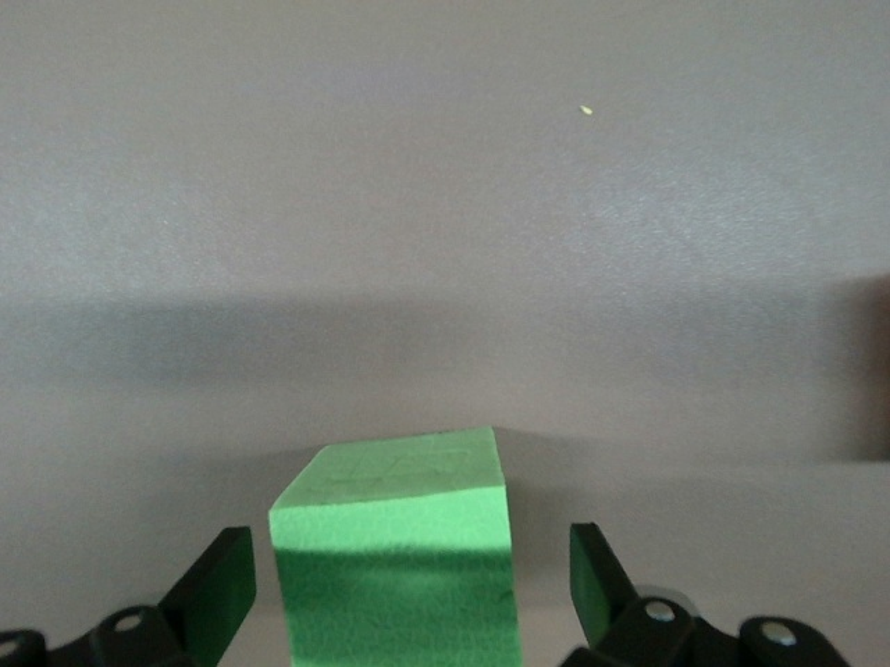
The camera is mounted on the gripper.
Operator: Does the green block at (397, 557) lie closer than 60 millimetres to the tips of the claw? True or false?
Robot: True.
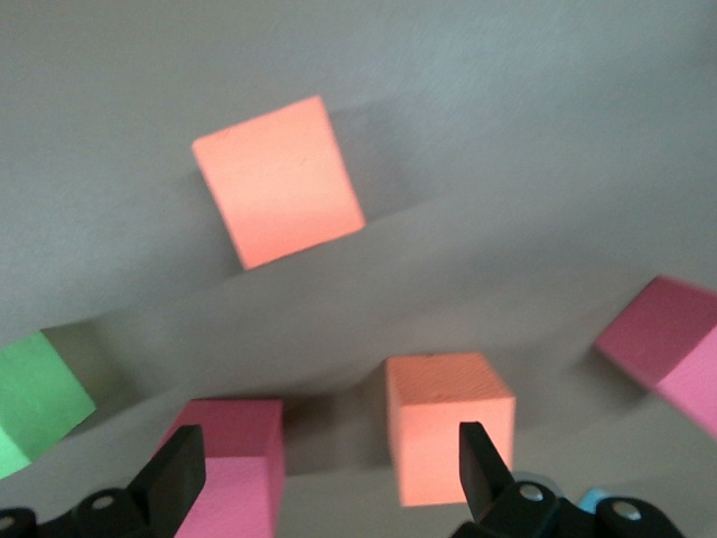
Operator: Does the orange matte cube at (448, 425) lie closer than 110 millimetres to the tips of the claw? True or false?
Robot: True.
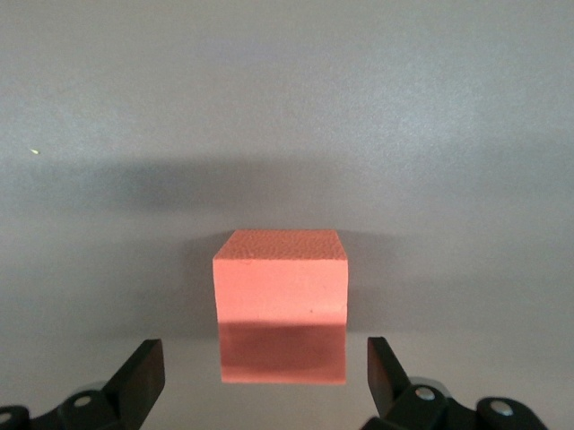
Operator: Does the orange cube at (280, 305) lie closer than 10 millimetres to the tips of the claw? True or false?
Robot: False.
